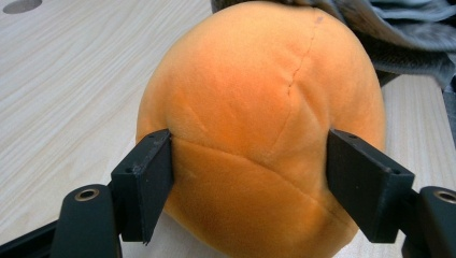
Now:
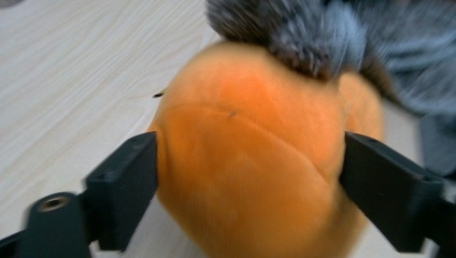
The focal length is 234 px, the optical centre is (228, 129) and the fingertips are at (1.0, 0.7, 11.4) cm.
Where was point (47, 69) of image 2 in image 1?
[67, 63]
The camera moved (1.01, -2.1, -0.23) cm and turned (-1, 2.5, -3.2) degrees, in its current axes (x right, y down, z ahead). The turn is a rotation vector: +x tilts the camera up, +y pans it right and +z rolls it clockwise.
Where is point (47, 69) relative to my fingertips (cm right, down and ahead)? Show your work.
Same point in image 1: (67, 63)
Lens distortion: small
With the camera's turn undone = (67, 63) rotated by (1, -2.5, 3.2) degrees = (55, 47)
Shift in y = 47 - 69 = -22 px
Pixels from centre = 47 - 129 = -82 px
Depth = (focal length * move down - pixels from centre * move ahead) / shift = (234 * (-2.1) - (-82) * (-0.23)) / (-22) = (-491.4 - 18.86) / (-22) = -510.26 / (-22) = 23.2 cm
Right of the camera ~ -18.1 cm
Down from the camera ~ -6.0 cm
Offset = (right, down, depth) - fingertips = (-18.1, -6.0, 23.2) - (1.0, 0.7, 11.4) = (-19.1, -6.7, 11.8) cm
Between the fingers? no
